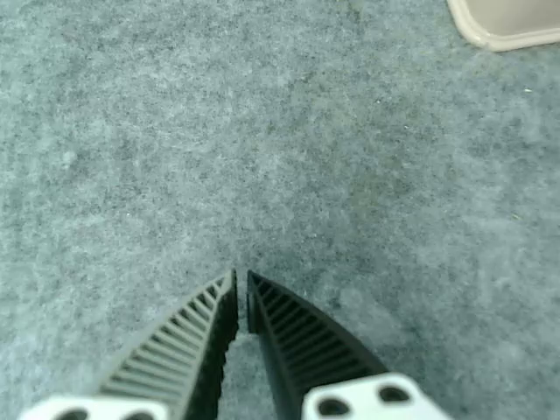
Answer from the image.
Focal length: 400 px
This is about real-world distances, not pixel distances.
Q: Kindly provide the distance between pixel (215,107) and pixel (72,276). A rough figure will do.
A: 3 inches
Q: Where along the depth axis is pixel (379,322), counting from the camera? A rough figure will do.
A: 5 inches
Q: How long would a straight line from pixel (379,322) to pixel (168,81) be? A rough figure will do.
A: 5 inches
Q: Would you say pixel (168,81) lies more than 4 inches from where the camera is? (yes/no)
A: Yes
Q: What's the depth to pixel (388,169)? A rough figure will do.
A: 6 inches
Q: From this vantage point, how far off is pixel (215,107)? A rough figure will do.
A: 6 inches
